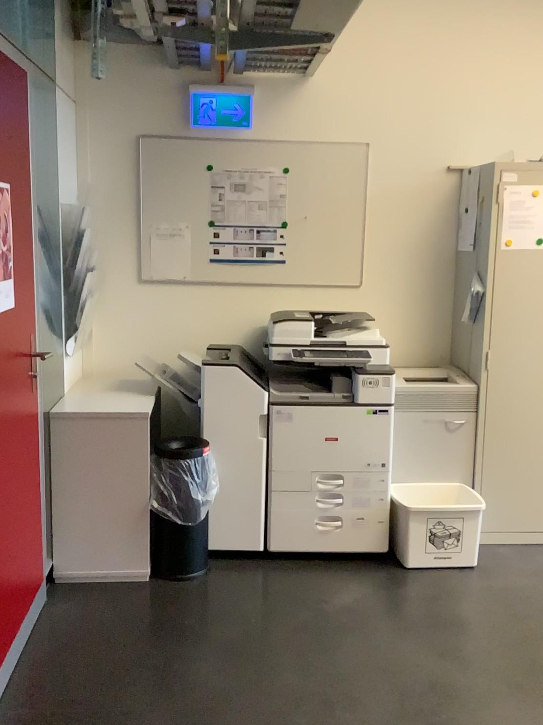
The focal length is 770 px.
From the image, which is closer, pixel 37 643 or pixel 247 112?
pixel 37 643

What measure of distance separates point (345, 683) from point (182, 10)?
244cm

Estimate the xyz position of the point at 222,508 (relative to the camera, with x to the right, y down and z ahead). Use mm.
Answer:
(-232, 693, 3656)

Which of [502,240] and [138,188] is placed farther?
[138,188]

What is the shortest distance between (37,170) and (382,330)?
6.62ft

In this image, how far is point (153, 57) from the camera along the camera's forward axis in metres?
3.92

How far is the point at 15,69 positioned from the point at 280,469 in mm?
2007

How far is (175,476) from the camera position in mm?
3365

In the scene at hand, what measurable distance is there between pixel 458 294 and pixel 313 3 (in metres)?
2.02

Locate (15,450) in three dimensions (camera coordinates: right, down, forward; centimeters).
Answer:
(-90, 31, 272)

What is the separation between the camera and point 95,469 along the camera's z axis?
132 inches

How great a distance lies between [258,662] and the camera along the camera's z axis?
2.79m

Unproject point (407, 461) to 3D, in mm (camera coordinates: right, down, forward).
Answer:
(682, 498, 3869)

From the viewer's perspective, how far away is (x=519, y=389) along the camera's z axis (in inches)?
150

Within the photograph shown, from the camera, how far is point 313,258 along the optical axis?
413 cm

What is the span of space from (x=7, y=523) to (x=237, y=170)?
2190 mm

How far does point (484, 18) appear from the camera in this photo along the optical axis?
398cm

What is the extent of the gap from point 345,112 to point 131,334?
1.62m

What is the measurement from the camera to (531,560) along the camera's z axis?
3.75m

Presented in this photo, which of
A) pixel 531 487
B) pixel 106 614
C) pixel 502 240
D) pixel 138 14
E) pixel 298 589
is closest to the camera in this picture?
pixel 138 14

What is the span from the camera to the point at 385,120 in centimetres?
404

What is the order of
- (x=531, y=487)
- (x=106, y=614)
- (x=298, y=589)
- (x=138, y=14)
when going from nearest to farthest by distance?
(x=138, y=14) < (x=106, y=614) < (x=298, y=589) < (x=531, y=487)

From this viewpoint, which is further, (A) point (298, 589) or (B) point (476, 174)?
(B) point (476, 174)
